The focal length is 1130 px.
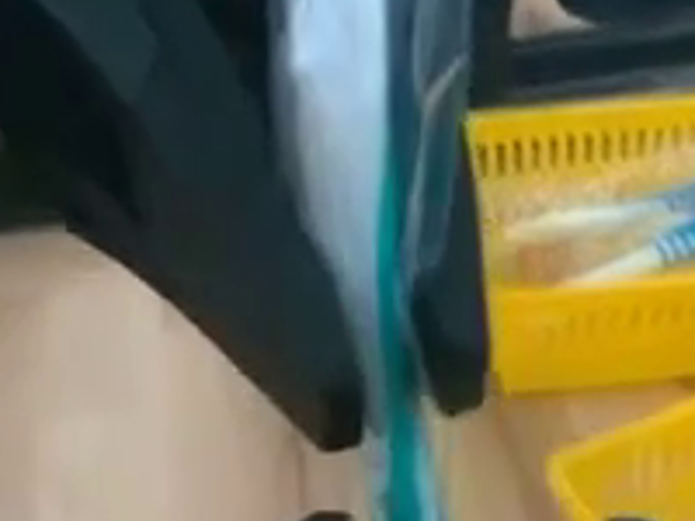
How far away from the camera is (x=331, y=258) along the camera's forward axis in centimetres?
10.9

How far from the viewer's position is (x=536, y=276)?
39.7cm

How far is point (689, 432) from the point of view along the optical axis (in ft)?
1.041

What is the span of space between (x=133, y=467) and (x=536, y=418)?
0.140 metres

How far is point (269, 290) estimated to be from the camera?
105 mm

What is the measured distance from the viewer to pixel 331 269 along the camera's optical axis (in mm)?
108

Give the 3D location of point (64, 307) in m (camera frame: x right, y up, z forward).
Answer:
(-0.113, -0.020, 0.460)

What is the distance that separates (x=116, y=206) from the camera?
0.135 meters

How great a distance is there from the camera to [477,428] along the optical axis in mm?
390

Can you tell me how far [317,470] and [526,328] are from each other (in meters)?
0.085

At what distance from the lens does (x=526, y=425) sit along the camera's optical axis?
0.388 metres

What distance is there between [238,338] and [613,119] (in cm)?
35.3

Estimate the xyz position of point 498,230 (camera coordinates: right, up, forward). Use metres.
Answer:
(0.056, 0.010, 0.419)

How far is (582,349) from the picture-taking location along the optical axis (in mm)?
382

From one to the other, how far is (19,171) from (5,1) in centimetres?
2.8

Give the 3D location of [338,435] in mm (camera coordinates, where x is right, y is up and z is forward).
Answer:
(-1, -17, 105)
